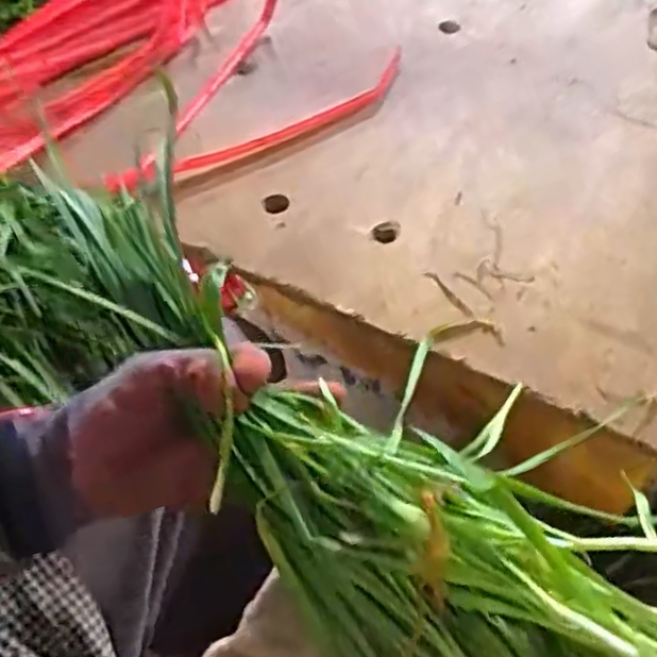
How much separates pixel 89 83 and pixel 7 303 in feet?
0.917

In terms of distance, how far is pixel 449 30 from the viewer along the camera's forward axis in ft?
2.324

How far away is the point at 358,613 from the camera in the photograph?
35.4 cm

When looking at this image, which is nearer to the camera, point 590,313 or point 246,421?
point 246,421

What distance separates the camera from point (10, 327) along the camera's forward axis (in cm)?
85.6

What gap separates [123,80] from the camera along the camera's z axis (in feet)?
2.324

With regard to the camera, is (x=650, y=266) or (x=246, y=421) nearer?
(x=246, y=421)

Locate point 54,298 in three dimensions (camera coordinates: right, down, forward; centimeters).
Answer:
(-30.3, -3.2, 88.7)

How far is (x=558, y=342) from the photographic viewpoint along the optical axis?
47.9 centimetres

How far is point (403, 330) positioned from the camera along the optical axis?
50.6cm

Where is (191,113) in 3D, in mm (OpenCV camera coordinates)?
(-114, -191, 671)

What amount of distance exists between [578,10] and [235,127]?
380 mm

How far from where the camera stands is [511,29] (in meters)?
0.698

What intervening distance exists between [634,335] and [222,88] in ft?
1.441

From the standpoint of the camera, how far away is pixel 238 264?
56.6 cm

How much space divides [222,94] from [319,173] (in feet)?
0.461

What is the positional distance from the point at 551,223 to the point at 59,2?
51.6 centimetres

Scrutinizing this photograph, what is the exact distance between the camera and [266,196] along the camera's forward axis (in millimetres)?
607

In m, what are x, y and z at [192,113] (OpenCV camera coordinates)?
(-0.113, -0.191, 0.671)

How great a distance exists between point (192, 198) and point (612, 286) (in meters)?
0.350
